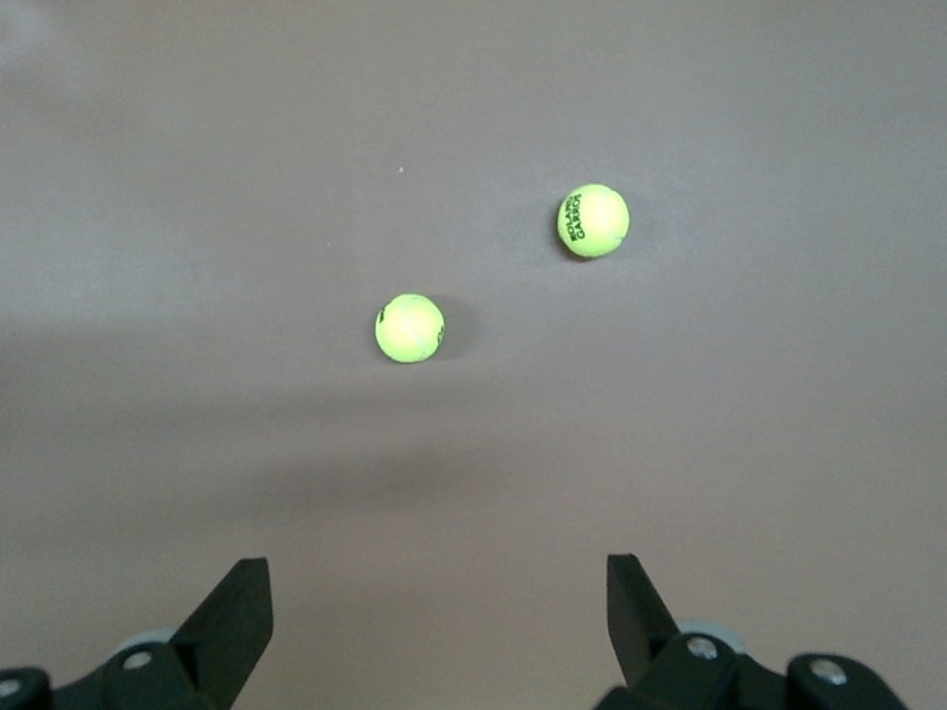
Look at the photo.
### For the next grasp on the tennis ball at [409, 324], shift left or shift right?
left

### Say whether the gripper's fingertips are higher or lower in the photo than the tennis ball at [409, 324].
lower

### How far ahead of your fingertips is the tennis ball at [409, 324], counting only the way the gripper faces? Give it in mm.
391

